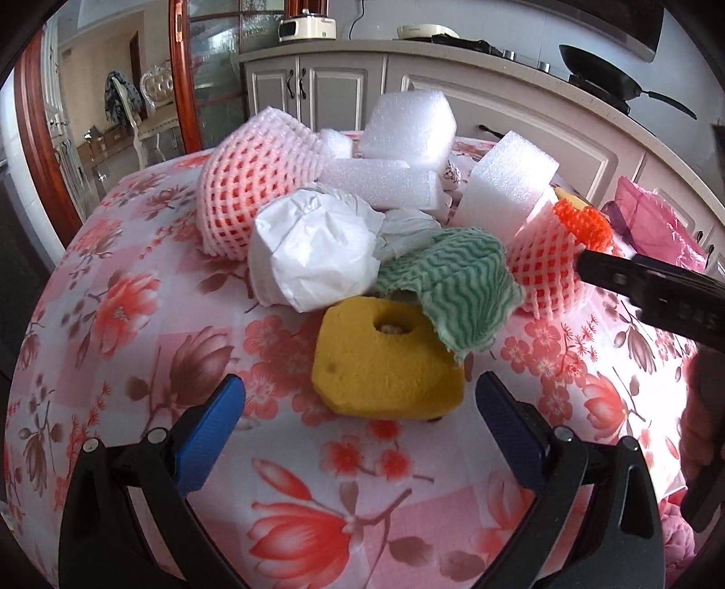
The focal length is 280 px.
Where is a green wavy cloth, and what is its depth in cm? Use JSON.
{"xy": [461, 281], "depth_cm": 11.8}
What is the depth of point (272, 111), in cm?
13.1
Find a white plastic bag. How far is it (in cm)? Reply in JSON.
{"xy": [313, 242], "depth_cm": 11.5}
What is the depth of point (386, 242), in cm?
16.5
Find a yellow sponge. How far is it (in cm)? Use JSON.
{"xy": [381, 359], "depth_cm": 11.7}
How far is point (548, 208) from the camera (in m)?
0.155
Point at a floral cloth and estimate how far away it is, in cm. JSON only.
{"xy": [311, 498], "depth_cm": 10.1}
